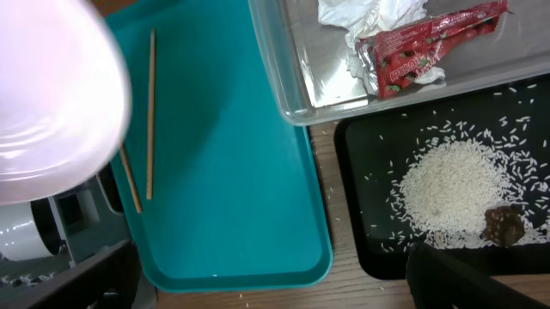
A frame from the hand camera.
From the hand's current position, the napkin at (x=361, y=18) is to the right.
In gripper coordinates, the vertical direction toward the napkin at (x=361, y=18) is up.
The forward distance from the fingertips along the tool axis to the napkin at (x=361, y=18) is 24.1 centimeters.
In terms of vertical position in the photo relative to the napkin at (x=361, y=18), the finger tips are further down.
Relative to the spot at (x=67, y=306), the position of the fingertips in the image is higher.
